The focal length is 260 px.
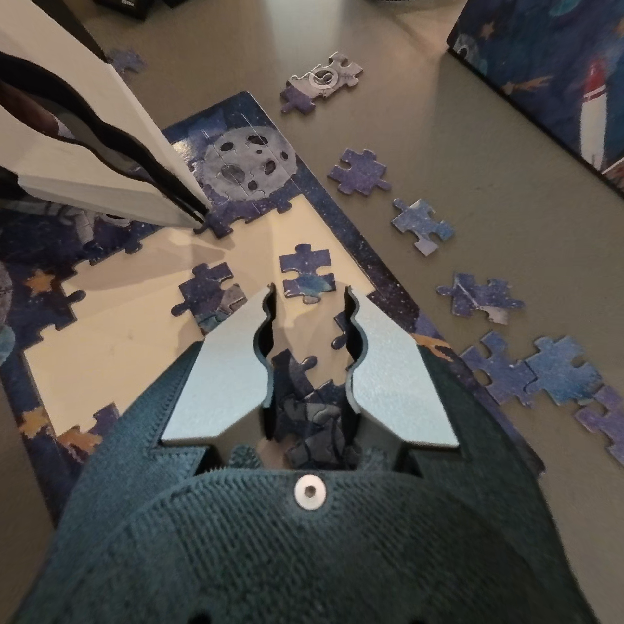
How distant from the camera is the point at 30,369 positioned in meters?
0.145

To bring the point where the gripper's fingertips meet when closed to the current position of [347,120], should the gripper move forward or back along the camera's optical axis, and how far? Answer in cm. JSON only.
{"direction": "forward", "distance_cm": 3.7}

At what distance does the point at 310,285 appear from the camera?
0.158 m

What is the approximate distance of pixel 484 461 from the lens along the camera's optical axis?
0.193ft

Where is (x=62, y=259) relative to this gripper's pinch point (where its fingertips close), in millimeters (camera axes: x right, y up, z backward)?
(-154, 18, -9)

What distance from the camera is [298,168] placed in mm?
179

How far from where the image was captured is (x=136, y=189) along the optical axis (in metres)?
0.113

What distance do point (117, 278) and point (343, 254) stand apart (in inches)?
5.45

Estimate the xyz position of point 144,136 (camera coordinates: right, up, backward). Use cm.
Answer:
(-7.2, 7.6, -11.3)

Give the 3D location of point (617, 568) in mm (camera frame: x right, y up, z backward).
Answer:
(142, -120, -122)

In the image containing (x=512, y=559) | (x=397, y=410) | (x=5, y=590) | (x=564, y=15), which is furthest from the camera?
(x=564, y=15)

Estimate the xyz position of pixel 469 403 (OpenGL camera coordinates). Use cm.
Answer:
(4.3, -2.5, -7.2)

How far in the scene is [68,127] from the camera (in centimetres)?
17.2

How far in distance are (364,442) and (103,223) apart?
0.651 feet

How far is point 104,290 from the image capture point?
157 millimetres

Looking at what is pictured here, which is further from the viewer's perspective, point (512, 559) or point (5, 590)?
point (5, 590)

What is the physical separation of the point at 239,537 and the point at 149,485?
2.4 cm

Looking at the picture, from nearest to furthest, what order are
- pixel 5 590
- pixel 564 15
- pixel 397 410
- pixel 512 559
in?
pixel 512 559
pixel 397 410
pixel 5 590
pixel 564 15

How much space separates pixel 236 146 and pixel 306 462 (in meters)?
0.206

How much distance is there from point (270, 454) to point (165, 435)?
84 millimetres

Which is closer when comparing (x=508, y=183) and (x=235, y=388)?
(x=235, y=388)

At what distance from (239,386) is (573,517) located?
0.176m

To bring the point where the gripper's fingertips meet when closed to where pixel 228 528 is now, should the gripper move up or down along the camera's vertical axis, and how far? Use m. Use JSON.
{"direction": "down", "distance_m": 0.052}

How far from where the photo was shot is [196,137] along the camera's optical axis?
185 millimetres

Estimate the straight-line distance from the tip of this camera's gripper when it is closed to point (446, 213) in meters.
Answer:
0.103

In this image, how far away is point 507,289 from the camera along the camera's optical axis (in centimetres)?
15.7
